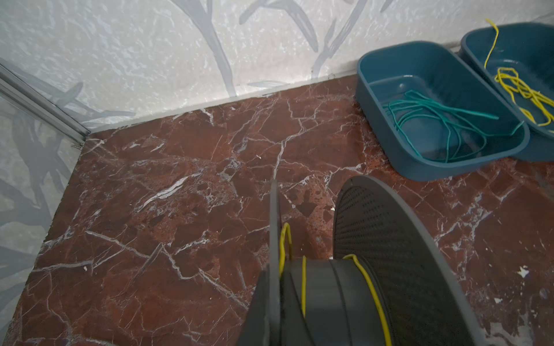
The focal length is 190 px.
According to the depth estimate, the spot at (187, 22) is 350 millimeters from the camera.
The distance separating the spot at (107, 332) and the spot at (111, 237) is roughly 130 millimeters.
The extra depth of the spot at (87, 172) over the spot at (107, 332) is 140 millimeters.
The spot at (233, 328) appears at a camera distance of 248 millimeters.
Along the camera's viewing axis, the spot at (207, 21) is 354 millimeters out.
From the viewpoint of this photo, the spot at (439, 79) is 361 millimeters away.
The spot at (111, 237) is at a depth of 329 millimeters.
